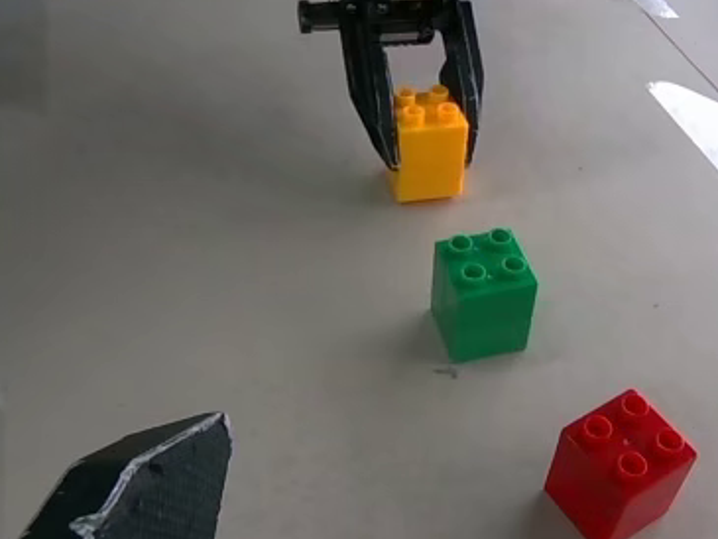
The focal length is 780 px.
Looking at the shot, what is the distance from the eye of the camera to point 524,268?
0.884 feet

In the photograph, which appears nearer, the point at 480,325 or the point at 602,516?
the point at 602,516

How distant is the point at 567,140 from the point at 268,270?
0.17 meters

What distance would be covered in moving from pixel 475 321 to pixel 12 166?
23.3 cm

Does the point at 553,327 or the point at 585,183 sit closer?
the point at 553,327

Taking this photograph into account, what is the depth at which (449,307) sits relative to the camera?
281mm

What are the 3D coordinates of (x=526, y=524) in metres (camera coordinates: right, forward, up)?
(0.054, 0.243, -0.083)

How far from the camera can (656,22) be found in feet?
1.60

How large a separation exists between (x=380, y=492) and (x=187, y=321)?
0.11 m

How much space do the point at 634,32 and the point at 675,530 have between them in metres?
0.34

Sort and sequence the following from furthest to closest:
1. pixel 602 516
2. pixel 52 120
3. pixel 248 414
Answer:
pixel 52 120 > pixel 248 414 > pixel 602 516

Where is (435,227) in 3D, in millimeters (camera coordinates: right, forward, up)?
(35, 347, 18)

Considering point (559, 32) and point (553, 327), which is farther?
point (559, 32)

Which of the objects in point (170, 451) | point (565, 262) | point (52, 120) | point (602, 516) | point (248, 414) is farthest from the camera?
point (52, 120)

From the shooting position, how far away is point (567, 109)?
41.7 cm

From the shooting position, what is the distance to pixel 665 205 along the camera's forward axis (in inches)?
14.20

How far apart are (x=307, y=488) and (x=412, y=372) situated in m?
0.06

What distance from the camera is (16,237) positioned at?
34.5 cm

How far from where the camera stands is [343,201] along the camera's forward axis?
359 millimetres

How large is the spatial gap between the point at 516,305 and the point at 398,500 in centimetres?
8.1

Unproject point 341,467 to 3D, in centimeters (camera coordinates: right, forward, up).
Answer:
(-0.6, 26.1, -6.7)

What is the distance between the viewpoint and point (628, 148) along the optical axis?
0.39 metres

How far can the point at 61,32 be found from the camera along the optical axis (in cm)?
46.3
